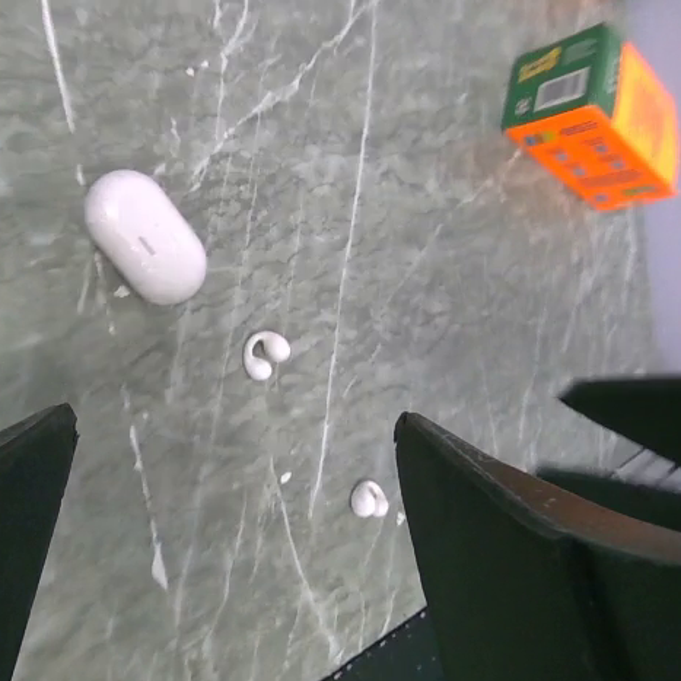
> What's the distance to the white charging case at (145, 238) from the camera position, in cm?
26 centimeters
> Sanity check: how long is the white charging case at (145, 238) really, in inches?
3 inches
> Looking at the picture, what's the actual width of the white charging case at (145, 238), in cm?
4 centimeters
